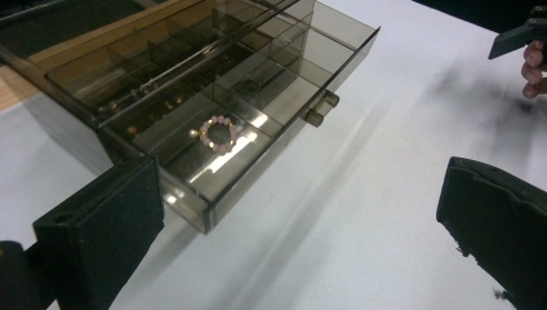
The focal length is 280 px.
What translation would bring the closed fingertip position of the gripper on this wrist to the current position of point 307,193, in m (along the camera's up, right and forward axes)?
(-0.027, 0.021, 0.140)

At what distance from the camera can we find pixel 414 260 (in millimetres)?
228

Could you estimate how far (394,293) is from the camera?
210 mm

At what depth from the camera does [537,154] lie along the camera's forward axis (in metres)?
0.315

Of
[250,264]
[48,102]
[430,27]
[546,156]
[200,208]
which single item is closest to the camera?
[200,208]

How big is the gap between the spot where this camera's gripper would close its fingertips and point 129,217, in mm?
63

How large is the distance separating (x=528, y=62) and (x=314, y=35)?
0.250 m

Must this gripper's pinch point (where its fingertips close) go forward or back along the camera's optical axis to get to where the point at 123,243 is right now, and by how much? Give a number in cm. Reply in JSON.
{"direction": "back", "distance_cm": 4.5}

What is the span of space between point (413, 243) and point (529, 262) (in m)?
0.192

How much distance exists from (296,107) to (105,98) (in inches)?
7.53

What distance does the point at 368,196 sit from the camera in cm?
25.8

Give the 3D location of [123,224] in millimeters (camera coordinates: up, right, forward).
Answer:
(-17, -37, 68)

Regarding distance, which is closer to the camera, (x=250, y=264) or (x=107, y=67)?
(x=250, y=264)

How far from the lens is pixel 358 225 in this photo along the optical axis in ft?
0.787

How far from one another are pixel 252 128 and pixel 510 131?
30.8 cm

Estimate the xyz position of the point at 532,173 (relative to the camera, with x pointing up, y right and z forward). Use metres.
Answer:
(-0.020, 0.276, 0.297)

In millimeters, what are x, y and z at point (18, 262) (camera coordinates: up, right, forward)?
(-18, -43, 47)

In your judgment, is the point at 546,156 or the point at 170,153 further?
the point at 546,156

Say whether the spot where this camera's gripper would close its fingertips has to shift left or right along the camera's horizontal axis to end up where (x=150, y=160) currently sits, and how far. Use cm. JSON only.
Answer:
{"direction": "left", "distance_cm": 4.5}

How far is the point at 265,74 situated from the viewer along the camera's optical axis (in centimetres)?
26.3

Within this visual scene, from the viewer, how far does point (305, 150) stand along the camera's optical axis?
0.282 m

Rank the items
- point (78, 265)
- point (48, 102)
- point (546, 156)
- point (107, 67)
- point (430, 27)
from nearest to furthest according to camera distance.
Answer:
point (78, 265), point (48, 102), point (107, 67), point (546, 156), point (430, 27)

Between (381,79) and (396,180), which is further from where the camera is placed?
(381,79)

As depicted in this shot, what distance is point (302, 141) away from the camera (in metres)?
0.289

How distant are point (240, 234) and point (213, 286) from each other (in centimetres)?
4.2

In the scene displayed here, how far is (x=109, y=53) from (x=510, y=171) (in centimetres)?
42.3

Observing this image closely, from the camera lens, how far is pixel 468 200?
75 mm
